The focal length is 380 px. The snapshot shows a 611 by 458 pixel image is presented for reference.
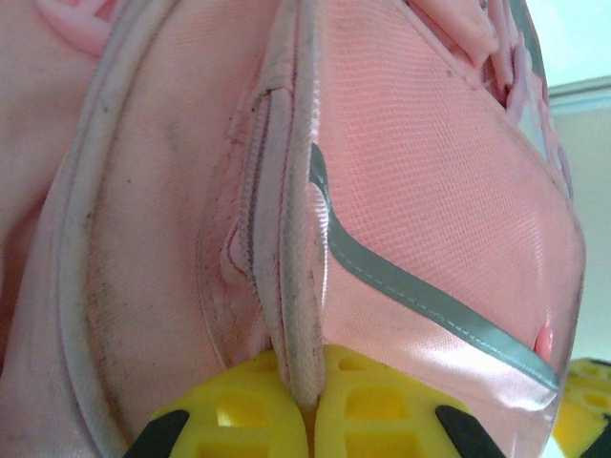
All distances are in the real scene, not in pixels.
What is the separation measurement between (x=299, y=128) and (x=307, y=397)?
5.2 centimetres

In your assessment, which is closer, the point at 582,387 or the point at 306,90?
the point at 306,90

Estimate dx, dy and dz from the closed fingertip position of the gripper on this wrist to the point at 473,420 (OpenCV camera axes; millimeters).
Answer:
(25, -4, -34)

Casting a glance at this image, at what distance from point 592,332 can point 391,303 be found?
0.70m

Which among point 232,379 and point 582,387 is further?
point 582,387

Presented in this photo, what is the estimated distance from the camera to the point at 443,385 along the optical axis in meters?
0.13

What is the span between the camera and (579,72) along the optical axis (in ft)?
2.01

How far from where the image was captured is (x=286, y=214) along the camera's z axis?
2.85 inches

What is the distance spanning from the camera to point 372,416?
0.07 meters

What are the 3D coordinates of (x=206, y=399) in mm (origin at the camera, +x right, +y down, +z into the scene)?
(-18, 31, 67)

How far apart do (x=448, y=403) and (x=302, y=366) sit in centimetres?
2.6

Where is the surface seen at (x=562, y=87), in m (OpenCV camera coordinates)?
(0.459, -0.250, 0.665)

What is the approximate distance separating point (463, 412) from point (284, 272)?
0.04m

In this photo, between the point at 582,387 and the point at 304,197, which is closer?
the point at 304,197

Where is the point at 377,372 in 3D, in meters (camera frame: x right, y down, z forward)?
(0.015, 0.030, 0.076)

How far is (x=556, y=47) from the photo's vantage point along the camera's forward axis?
21.72 inches

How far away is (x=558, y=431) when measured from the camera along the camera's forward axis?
20.7 centimetres

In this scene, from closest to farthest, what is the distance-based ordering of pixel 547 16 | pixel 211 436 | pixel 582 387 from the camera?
pixel 211 436, pixel 582 387, pixel 547 16

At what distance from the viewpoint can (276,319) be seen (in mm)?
72

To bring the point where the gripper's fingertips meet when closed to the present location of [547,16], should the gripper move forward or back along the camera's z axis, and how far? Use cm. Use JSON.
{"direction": "forward", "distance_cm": 39.5}

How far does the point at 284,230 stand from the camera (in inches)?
2.84

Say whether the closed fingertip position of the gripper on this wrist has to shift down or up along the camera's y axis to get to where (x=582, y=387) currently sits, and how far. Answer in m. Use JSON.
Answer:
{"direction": "down", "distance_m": 0.058}

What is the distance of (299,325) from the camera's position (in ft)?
0.23

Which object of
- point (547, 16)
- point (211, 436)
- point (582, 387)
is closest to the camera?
point (211, 436)

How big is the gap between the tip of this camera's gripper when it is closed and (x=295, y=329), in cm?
2.8

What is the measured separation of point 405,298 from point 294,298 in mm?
50

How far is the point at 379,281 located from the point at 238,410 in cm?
5.2
